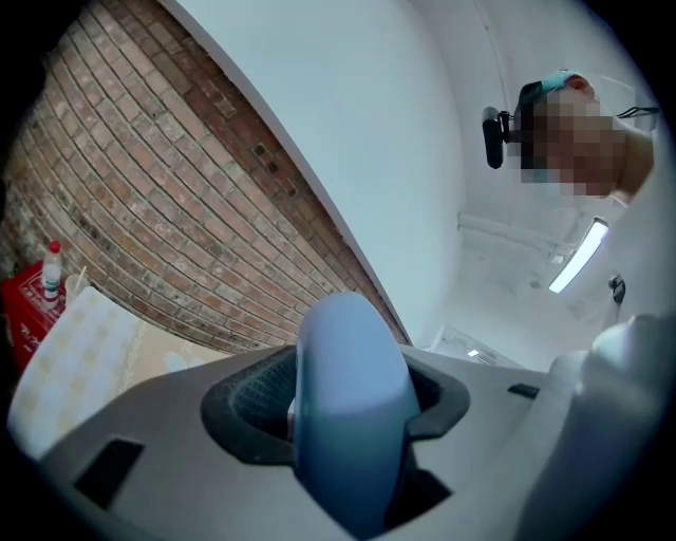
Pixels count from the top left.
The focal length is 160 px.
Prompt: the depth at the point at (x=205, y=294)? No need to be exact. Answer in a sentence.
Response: The range from the camera to the point at (x=205, y=294) is 21 in.

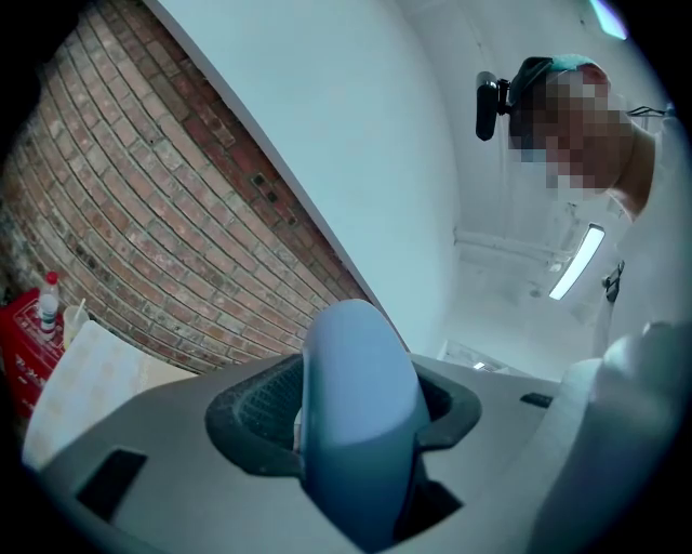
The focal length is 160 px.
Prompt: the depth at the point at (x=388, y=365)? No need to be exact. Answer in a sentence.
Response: The range from the camera to the point at (x=388, y=365) is 4 in.

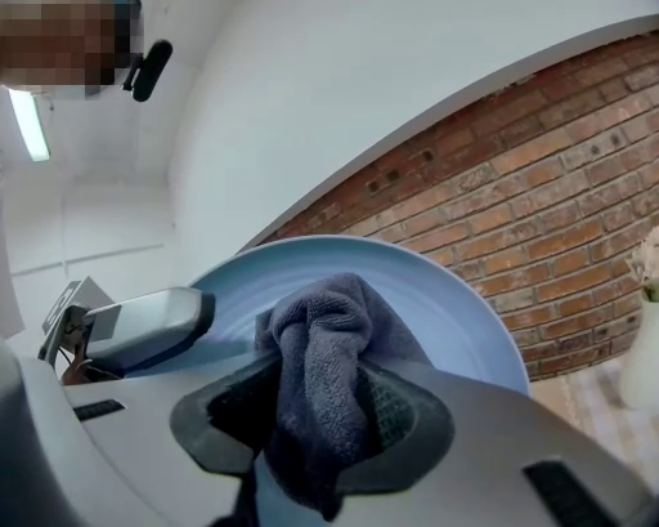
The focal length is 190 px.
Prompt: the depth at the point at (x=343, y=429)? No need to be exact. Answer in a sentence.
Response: The range from the camera to the point at (x=343, y=429) is 3 in.

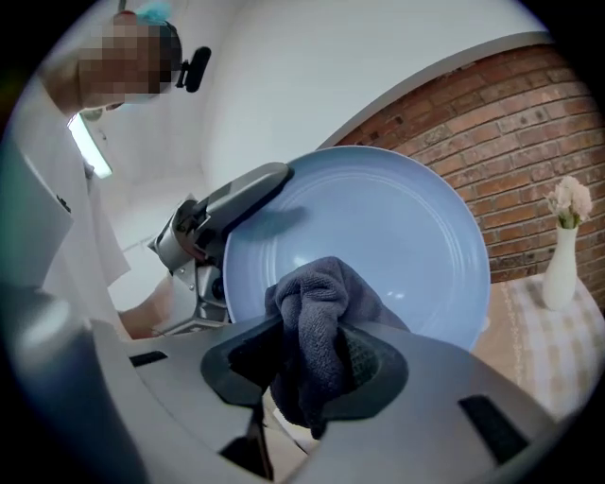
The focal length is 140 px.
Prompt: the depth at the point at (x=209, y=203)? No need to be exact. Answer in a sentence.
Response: The range from the camera to the point at (x=209, y=203) is 4 in.

